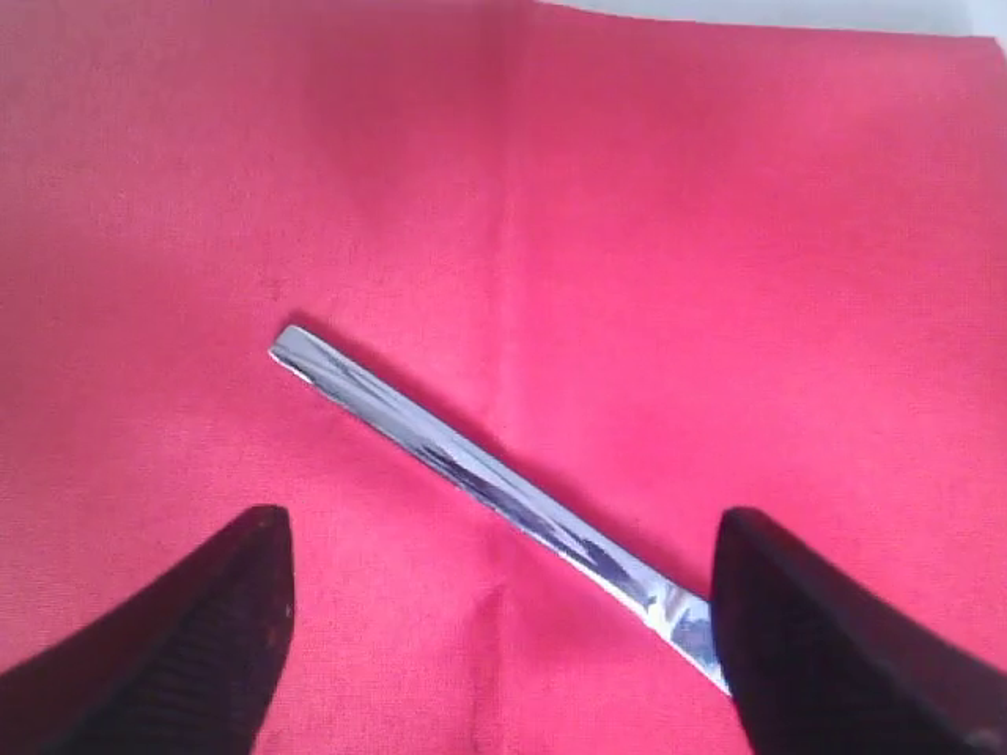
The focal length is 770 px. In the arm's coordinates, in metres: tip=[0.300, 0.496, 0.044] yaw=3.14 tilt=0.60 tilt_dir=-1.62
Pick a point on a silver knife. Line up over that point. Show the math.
Silver knife: pixel (666, 606)
Going straight down, the gripper lands at: (493, 557)
Error right in the image ≈ 0.038 m
Error up in the image ≈ -0.010 m
Image right, in the arm's axes = (cos(yaw), sin(yaw)) = (cos(3.14), sin(3.14)) = (-1.000, 0.002)
Image up, in the arm's axes = (-sin(yaw), cos(yaw)) = (-0.002, -1.000)
Move = error right × image right + error up × image up = 0.038 × (-1.000, 0.002) + (-0.010) × (-0.002, -1.000) = (-0.038, 0.010) m
New position = tip + move = (0.300, 0.496) + (-0.038, 0.010) = (0.262, 0.506) m
Length of the move = √((-0.038)² + 0.010²) = 0.039 m
Lined up before moving (within 0.02 m)? 0.039 ≥ 0.02, so no
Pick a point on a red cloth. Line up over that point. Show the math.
Red cloth: pixel (686, 260)
Going straight down, the gripper lands at: (493, 557)
Error right in the image ≈ 0.047 m
Error up in the image ≈ 0.072 m
Image right, in the arm's axes = (cos(yaw), sin(yaw)) = (cos(3.14), sin(3.14)) = (-1.000, 0.002)
Image up, in the arm's axes = (-sin(yaw), cos(yaw)) = (-0.002, -1.000)
Move = error right × image right + error up × image up = 0.047 × (-1.000, 0.002) + 0.072 × (-0.002, -1.000) = (-0.047, -0.072) m
New position = tip + move = (0.300, 0.496) + (-0.047, -0.072) = (0.253, 0.424) m
Length of the move = √((-0.047)² + (-0.072)²) = 0.086 m
Lined up before moving (within 0.02 m)? 0.086 ≥ 0.02, so no
